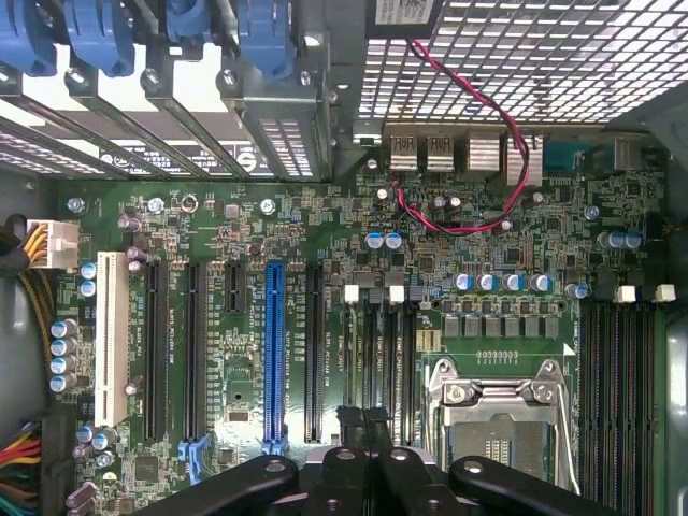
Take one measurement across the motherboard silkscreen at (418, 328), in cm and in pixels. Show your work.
True size ≈ 28.0 cm
Endpoints: (129, 331), (657, 327)
Size in pixels = sqrt((657 - 129)^2 + (331 - 327)^2) = 528 px
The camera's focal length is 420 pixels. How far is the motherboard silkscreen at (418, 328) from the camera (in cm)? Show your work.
Depth = focal length * true size / size in pixels = 420 * 28.0 / 528 = 22.3 cm
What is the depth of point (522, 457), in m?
0.221
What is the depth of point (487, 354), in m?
0.224
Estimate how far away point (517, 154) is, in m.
0.196
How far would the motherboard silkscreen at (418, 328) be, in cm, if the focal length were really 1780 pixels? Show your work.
Depth = focal length * true size / size in pixels = 1780 * 28.0 / 528 = 94.4 cm
